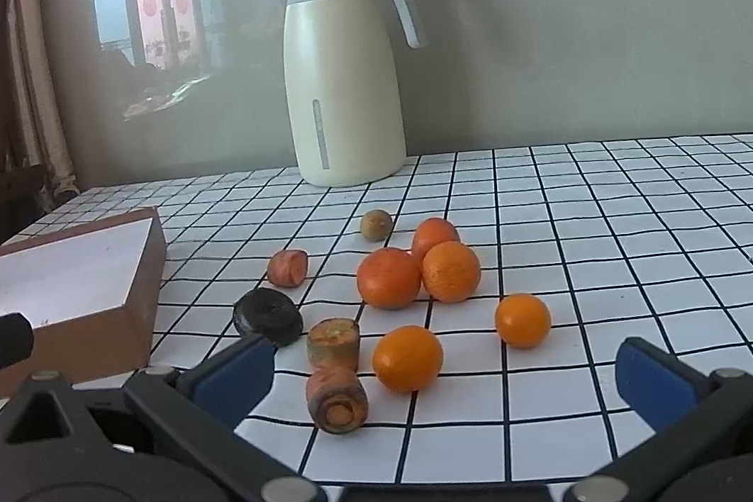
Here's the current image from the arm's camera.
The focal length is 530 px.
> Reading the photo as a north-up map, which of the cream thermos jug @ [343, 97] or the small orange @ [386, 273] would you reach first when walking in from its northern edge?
The cream thermos jug.
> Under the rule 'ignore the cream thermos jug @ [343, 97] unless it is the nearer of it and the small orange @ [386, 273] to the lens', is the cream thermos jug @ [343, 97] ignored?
Yes.
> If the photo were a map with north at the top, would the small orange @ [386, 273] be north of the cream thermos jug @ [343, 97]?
No.
